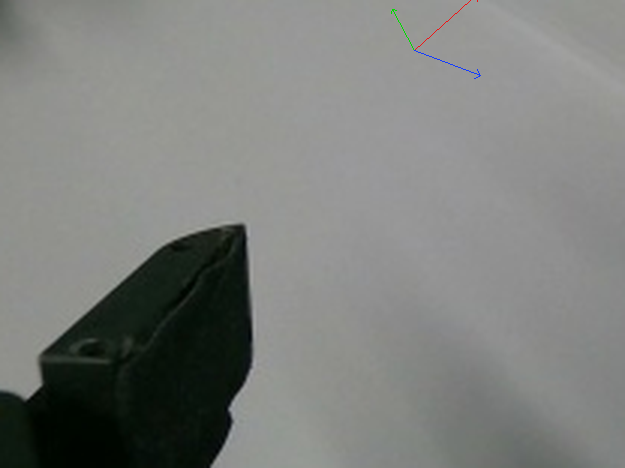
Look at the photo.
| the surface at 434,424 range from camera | 6 inches. |
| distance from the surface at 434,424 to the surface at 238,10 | 8 inches. |
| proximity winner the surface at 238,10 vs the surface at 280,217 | The surface at 280,217. |
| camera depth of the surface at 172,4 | 13 inches. |
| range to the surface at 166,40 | 12 inches. |
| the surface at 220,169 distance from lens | 9 inches. |
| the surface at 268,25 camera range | 11 inches. |
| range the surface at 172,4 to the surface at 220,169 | 5 inches. |
